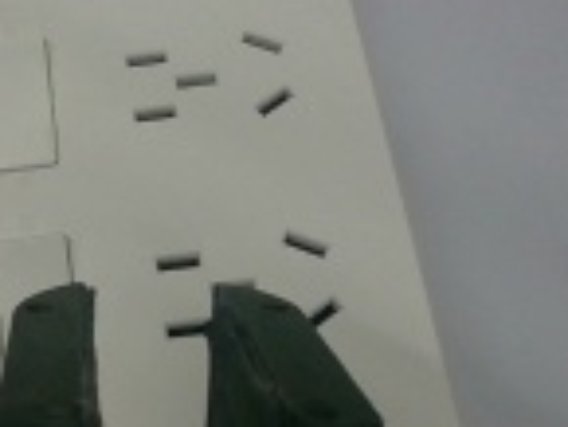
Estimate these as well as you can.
Operator: Depth estimate for the white power strip located at 170,229, please. Use centimetres.
Robot: around 15.7 centimetres
Operator: How far is it from the point at 323,135 over to the white power strip located at 170,229? Use centimetres.
Robot: around 3.5 centimetres
Operator: How much further away from here is the point at 483,409 than the point at 119,323? Use centimetres.
Robot: around 2.8 centimetres
Operator: For this image, determine the depth of the point at 193,1. Use centimetres.
Robot: around 17.9 centimetres
Operator: Estimate depth: the point at 139,146. Use centimetres.
Robot: around 16.3 centimetres
Operator: Please identify which of the point at 323,135 and the point at 460,41 is nearest the camera.
Robot: the point at 323,135
